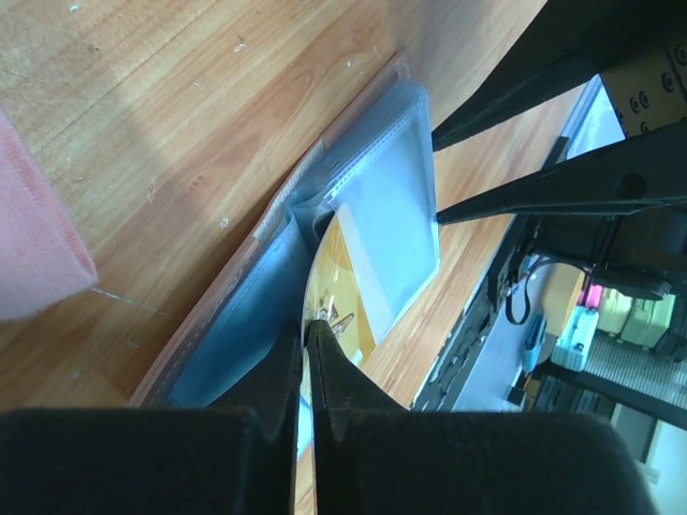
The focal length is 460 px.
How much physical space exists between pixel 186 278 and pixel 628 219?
406mm

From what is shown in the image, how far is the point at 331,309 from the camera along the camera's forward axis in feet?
0.528

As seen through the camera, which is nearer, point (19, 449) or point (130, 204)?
point (19, 449)

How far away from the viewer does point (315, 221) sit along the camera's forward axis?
0.142m

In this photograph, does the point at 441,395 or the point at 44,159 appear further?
the point at 441,395

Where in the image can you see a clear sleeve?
(389, 205)

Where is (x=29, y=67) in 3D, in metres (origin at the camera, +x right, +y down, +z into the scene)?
(-0.054, -0.033, 0.075)

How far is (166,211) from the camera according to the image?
0.109 m

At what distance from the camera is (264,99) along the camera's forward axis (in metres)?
0.125

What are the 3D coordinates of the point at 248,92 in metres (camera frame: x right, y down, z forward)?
(-0.025, -0.043, 0.120)

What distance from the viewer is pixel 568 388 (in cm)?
422.3

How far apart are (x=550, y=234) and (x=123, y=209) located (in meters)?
0.430

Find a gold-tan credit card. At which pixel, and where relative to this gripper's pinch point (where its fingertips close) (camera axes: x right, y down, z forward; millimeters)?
(344, 306), offset (12, -2, 21)

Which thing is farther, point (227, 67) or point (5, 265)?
point (227, 67)

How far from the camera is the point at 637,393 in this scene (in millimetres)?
3780

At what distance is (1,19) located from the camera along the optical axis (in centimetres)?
7.0

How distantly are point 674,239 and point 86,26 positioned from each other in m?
0.433

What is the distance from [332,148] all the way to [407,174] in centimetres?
3.2

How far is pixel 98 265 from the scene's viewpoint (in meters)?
0.098
